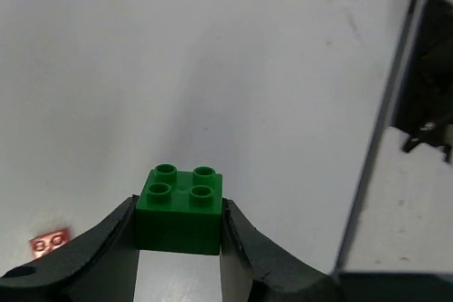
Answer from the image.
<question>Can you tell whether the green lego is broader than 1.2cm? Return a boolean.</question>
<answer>true</answer>
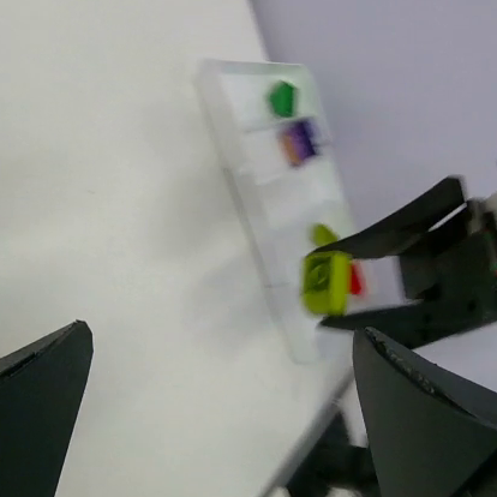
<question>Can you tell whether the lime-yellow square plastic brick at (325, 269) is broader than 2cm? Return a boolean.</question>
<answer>true</answer>
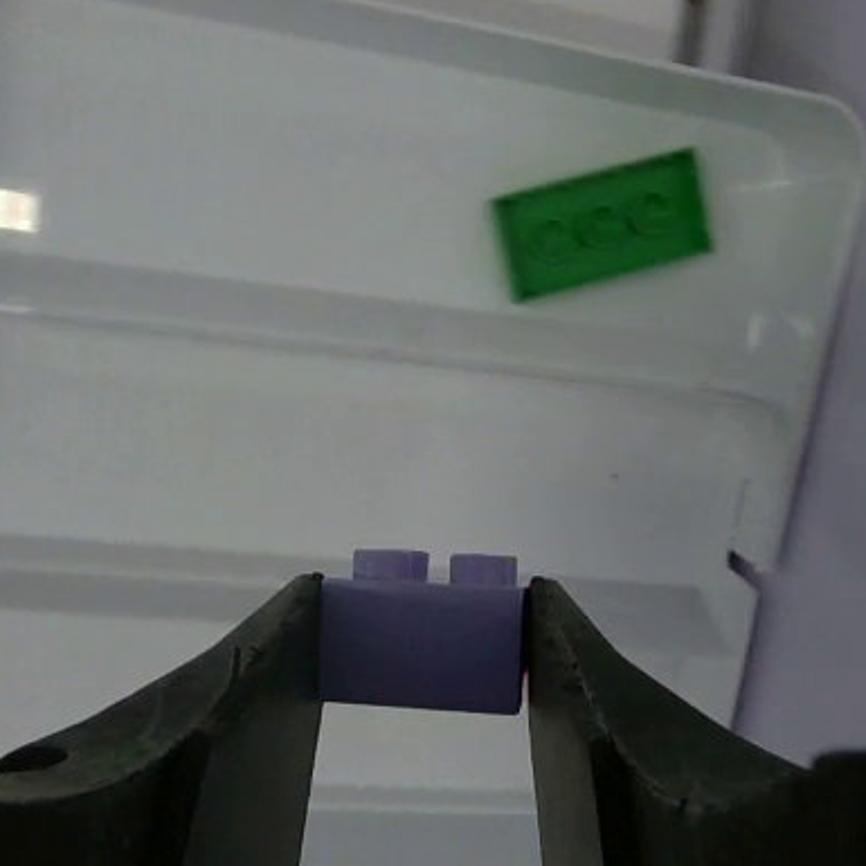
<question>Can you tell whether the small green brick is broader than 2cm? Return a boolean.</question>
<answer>true</answer>
